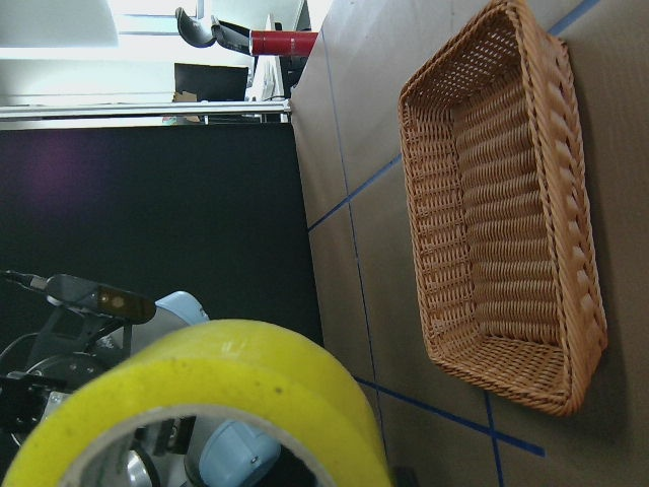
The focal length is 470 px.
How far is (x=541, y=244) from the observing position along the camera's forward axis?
0.450 meters

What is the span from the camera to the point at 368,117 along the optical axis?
2.814ft

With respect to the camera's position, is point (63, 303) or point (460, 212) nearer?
point (63, 303)

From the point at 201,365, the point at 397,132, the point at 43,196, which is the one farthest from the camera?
the point at 43,196

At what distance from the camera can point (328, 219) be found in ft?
3.888

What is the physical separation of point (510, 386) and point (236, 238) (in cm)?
103.7

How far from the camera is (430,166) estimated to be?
57.8 centimetres

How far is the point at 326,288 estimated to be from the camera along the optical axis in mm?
1266

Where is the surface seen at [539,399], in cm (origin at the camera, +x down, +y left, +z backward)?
(13.3, -18.1, -39.5)

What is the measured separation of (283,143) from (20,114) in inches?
27.77

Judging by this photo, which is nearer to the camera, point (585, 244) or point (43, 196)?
point (585, 244)

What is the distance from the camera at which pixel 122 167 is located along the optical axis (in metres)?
1.317

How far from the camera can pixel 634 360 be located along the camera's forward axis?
374 millimetres

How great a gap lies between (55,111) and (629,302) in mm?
1367

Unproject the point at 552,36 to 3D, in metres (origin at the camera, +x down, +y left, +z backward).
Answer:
(-0.177, -0.194, -0.402)

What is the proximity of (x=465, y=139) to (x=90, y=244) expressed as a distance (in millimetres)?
1085

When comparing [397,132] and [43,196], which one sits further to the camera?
[43,196]

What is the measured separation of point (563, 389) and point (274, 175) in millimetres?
1144

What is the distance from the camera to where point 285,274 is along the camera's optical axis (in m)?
1.381

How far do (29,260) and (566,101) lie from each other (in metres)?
1.297

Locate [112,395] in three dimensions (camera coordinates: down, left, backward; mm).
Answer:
(35, 48, -106)

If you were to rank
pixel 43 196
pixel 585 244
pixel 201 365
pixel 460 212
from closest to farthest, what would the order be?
pixel 201 365
pixel 585 244
pixel 460 212
pixel 43 196

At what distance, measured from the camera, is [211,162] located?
4.526 ft
